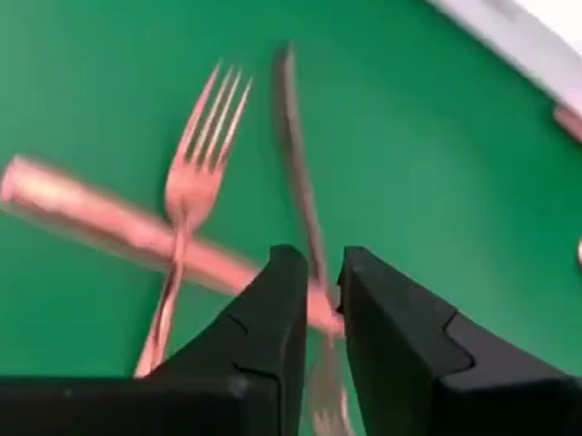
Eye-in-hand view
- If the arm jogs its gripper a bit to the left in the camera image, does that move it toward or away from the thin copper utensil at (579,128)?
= away from
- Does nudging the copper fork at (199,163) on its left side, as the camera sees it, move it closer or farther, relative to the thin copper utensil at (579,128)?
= closer
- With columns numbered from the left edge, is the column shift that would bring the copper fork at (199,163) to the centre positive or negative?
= positive
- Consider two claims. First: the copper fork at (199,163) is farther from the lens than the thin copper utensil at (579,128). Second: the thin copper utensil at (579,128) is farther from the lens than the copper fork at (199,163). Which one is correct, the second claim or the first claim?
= the second claim
